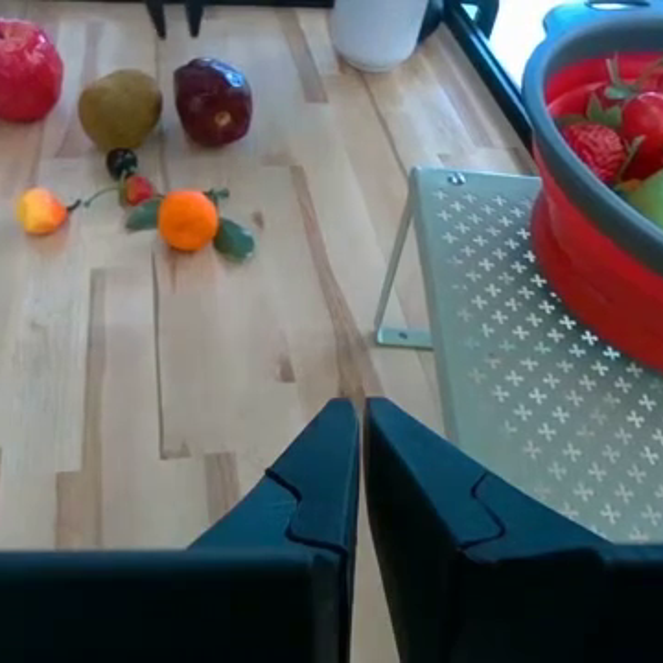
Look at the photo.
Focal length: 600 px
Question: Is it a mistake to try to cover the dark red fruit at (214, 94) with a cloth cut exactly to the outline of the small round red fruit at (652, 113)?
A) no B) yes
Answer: B)

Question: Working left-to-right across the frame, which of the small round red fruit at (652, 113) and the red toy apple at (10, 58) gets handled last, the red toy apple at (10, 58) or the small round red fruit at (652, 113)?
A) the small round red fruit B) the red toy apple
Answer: A)

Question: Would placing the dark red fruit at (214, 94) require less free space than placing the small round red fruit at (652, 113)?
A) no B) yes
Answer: A)

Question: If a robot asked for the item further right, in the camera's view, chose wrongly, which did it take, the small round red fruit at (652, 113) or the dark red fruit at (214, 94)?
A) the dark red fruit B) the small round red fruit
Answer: A)

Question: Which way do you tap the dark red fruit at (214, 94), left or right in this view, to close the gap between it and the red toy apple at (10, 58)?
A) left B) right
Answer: A)

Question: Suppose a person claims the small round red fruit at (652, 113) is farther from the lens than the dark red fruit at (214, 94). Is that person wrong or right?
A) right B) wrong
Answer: B)

